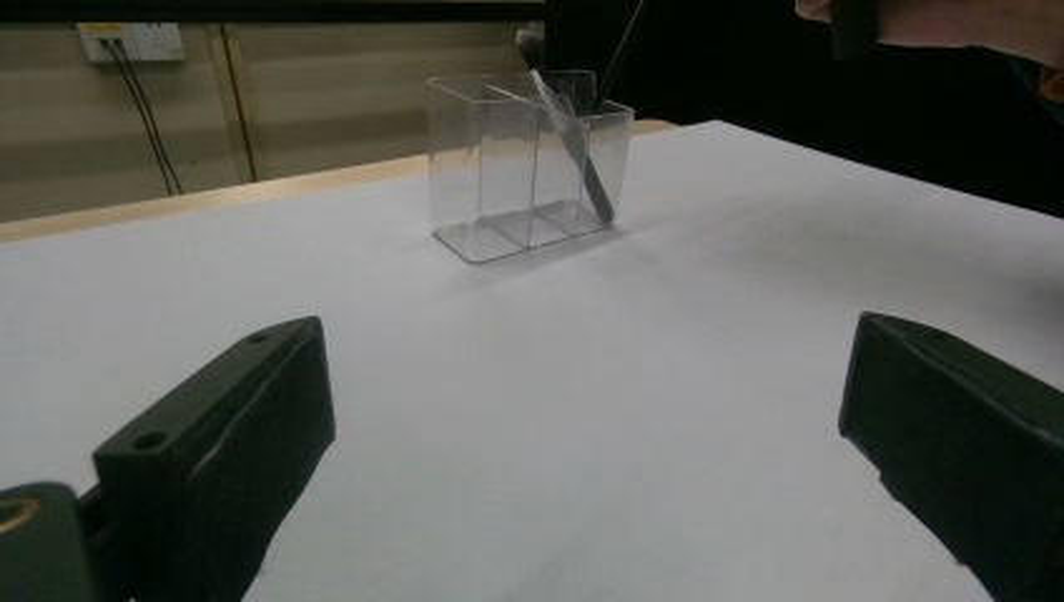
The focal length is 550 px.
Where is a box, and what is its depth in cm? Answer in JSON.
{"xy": [528, 164], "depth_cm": 32.7}
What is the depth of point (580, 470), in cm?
21.3
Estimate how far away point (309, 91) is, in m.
1.40
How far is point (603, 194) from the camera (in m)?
0.38
